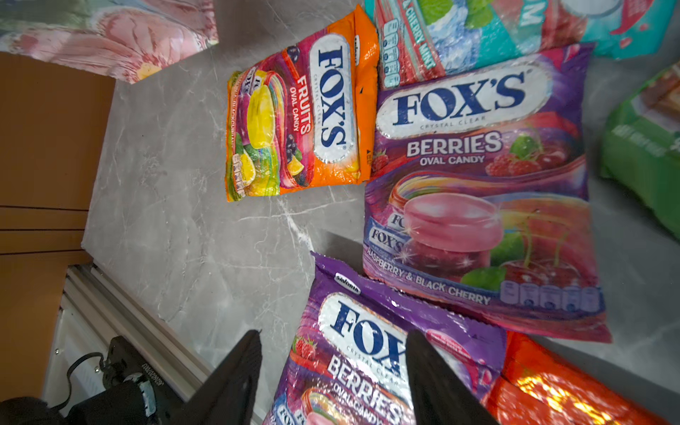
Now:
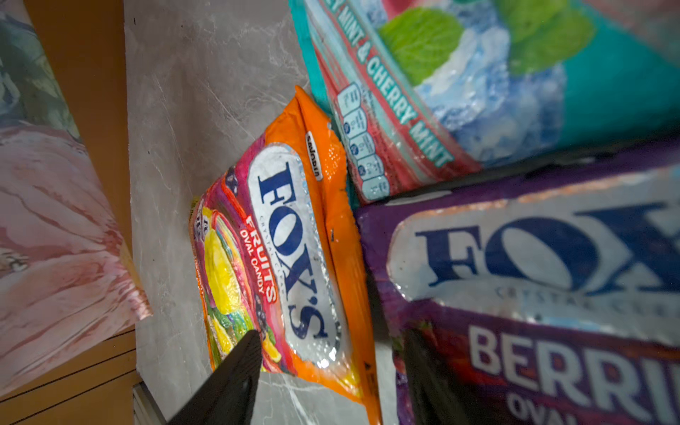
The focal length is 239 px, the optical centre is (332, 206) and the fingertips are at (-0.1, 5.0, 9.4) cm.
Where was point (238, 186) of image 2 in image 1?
[299, 55]
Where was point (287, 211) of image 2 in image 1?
[336, 72]
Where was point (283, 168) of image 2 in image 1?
[338, 48]
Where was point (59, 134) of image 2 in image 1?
out of view
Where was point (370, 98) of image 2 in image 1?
[403, 28]
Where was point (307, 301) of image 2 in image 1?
[338, 123]
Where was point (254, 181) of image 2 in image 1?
[315, 52]
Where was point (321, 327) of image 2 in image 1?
[342, 138]
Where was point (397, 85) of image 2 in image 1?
[419, 23]
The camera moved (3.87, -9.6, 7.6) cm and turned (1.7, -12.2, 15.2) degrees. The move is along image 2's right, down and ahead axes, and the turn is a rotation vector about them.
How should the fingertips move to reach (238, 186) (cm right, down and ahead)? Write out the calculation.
Match in image 1: (299, 55)
Lens distortion: small, but non-square pixels can throw off triangulation
Depth by eye ≈ 13.3 cm
Right of the camera = (x − centre x) × depth ÷ focal length = (238 − 332) × 13.3 ÷ 239 = -5.2 cm
Down from the camera = (y − centre y) × depth ÷ focal length = (186 − 206) × 13.3 ÷ 239 = -1.1 cm
Offset = (right, down, depth) − fingertips = (-5.2, -1.1, 13.3) − (-0.1, 5.0, 9.4) = (-5.1, -6.1, 3.9) cm
Between the fingers? no
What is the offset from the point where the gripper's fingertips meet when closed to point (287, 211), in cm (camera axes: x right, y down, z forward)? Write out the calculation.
Match in image 1: (336, 72)
Lens distortion: small, but non-square pixels can throw off triangulation
Depth by eye ≈ 11.0 cm
Right of the camera = (x − centre x) × depth ÷ focal length = (287 − 332) × 11.0 ÷ 239 = -2.1 cm
Down from the camera = (y − centre y) × depth ÷ focal length = (211 − 206) × 11.0 ÷ 239 = 0.2 cm
Offset = (right, down, depth) − fingertips = (-2.1, 0.2, 11.0) − (-0.1, 5.0, 9.4) = (-2.0, -4.8, 1.6) cm
Between the fingers? no
